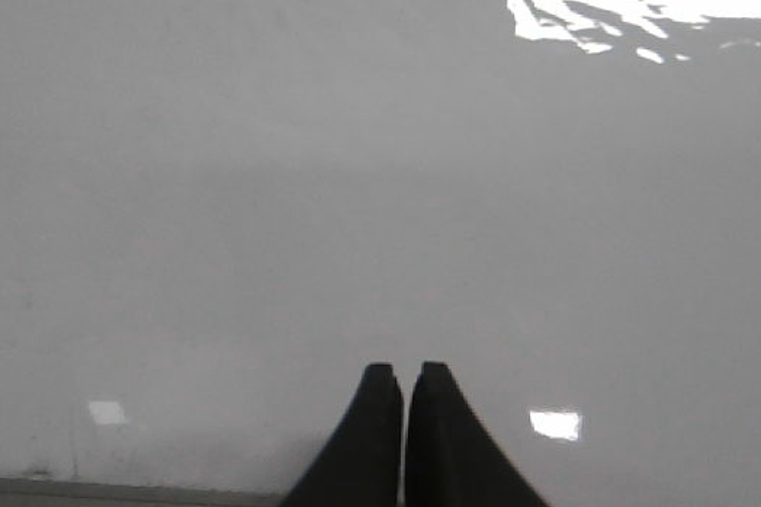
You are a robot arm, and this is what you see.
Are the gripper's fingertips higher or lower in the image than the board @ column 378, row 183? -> Lower
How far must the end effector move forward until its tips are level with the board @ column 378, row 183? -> Roughly 5.3cm
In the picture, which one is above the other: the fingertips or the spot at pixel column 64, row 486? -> The fingertips
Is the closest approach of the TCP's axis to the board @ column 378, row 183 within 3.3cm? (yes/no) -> Yes
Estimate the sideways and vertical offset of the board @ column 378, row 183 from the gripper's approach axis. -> 0.5cm to the left and 2.2cm up
